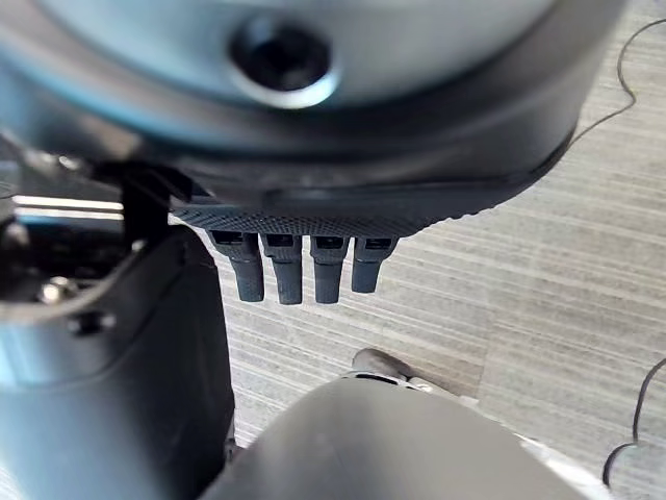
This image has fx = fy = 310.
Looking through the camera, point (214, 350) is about 6 cm away.
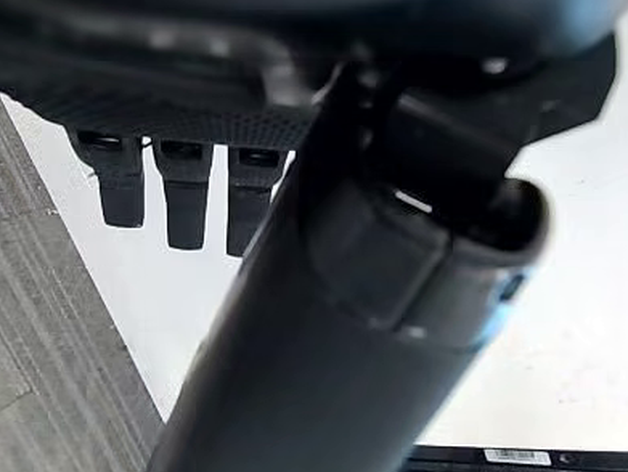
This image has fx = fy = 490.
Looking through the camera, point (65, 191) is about 68 cm away.
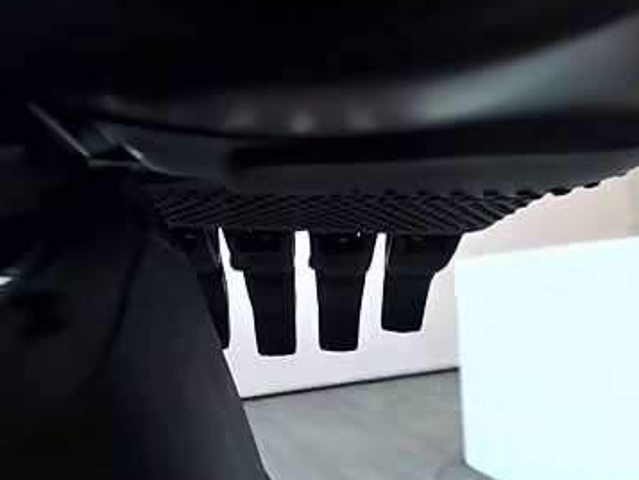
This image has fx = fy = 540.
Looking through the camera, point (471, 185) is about 7 cm away.
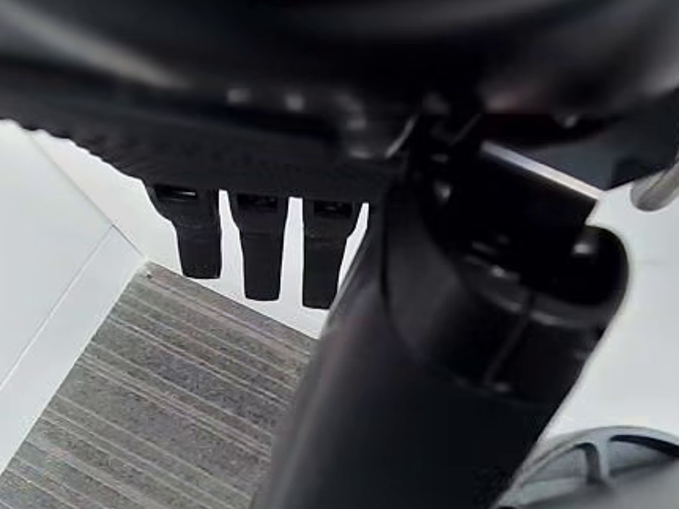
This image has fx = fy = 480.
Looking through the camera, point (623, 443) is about 10 cm away.
